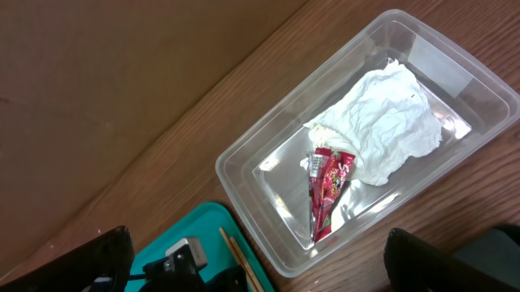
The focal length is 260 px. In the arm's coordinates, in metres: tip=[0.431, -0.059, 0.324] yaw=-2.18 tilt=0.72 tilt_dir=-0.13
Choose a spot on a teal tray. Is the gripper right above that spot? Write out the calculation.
Teal tray: at (208, 217)
Spot straight below the gripper: (341, 208)
Offset right in the image ≈ -0.236 m
Offset up in the image ≈ -0.021 m
Image right, in the arm's axes = (cos(yaw), sin(yaw)) = (cos(-2.18), sin(-2.18)) = (-0.572, -0.820)
Image up, in the arm's axes = (-sin(yaw), cos(yaw)) = (0.820, -0.572)
Move = offset right · image right + offset up · image up = -0.236 · (-0.572, -0.820) + (-0.021) · (0.820, -0.572) = (0.118, 0.206) m
Target = tip + move = (0.431, -0.059) + (0.118, 0.206) = (0.549, 0.147) m
Length of the move = √(0.118² + 0.206²) = 0.237 m
Lined up (within 0.02 m)? 0.237 ≥ 0.02, so no
